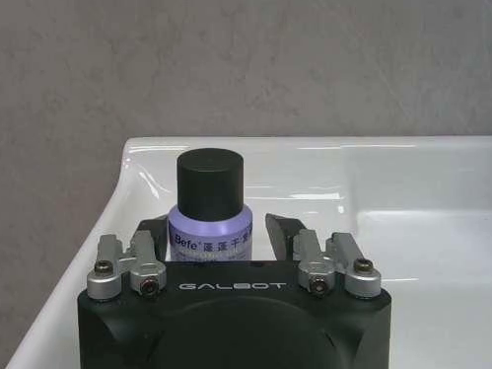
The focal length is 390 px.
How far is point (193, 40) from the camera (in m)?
0.365
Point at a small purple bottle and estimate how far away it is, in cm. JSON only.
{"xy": [210, 221], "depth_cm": 18.7}
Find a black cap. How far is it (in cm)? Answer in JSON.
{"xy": [210, 173], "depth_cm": 18.2}
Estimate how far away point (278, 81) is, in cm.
37.3
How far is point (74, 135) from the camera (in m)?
0.406
